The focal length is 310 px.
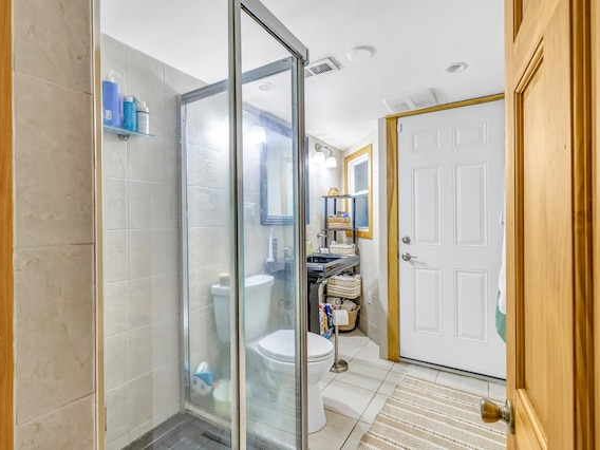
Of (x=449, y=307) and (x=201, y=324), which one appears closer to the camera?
(x=201, y=324)

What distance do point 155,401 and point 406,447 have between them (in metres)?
1.33

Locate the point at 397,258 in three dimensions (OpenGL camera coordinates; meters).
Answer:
(0.85, -0.29, -2.61)

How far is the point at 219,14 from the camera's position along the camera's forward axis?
1.36 metres

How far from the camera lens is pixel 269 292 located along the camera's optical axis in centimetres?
156

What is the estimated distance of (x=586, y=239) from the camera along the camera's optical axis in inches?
12.2

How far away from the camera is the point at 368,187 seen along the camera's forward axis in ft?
10.9

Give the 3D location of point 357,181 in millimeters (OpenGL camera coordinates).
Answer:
(688, 521, -3610)

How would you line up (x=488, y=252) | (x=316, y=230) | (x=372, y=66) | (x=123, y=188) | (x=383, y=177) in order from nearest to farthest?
(x=123, y=188)
(x=372, y=66)
(x=488, y=252)
(x=383, y=177)
(x=316, y=230)

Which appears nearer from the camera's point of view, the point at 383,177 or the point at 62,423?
the point at 62,423

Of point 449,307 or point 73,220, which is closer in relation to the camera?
point 73,220

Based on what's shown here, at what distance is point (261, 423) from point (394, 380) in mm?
1255

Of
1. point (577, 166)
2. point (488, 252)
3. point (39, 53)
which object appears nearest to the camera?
point (577, 166)

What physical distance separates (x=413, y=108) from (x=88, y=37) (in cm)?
231

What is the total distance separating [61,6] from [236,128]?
63cm

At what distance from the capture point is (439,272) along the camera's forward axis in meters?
2.43

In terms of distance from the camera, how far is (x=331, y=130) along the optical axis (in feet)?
9.98

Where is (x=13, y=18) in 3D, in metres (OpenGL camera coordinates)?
(-0.47, 0.34, -0.51)

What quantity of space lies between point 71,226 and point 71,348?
0.75ft

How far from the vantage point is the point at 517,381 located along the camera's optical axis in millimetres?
613

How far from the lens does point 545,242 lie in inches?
17.0

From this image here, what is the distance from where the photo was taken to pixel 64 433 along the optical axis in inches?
22.9

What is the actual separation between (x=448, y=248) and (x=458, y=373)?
0.98 meters
